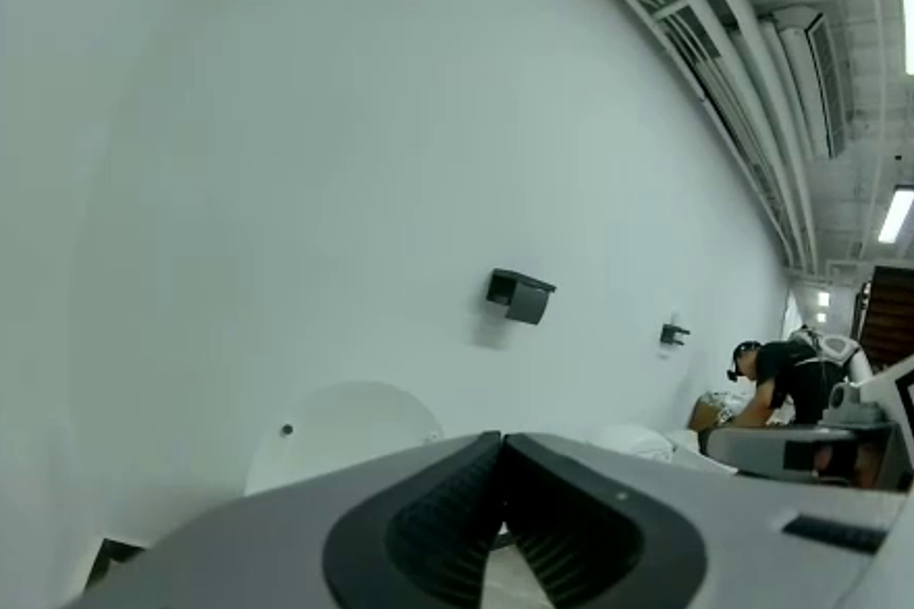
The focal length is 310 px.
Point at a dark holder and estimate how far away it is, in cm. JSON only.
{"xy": [520, 296], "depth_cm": 88.6}
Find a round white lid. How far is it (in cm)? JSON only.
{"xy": [350, 433], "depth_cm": 47.1}
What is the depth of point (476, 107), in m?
0.846
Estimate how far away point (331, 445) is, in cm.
45.1
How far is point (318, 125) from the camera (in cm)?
62.3
